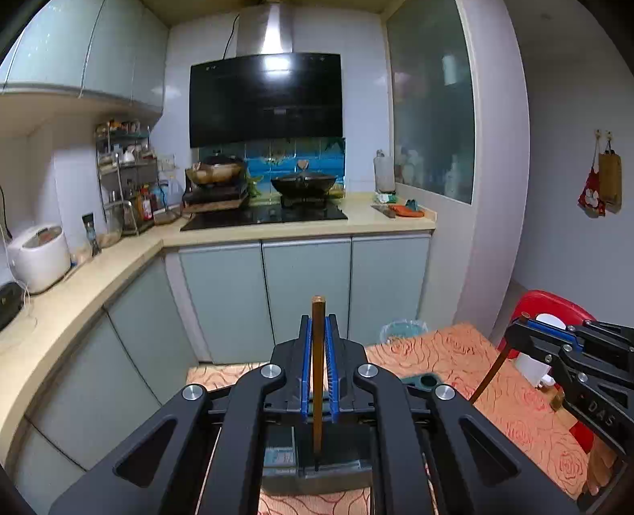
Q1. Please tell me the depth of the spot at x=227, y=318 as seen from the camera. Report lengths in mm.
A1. Estimated at 1089 millimeters.

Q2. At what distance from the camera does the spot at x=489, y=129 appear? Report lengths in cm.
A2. Estimated at 61.7 centimeters.

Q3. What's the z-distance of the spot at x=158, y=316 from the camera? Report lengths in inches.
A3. Estimated at 32.8 inches.

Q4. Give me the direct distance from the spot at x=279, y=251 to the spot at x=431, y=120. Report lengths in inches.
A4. roughly 35.7 inches

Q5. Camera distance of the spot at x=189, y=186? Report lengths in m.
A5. It's 1.273 meters away.

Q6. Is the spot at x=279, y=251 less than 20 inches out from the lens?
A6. No.

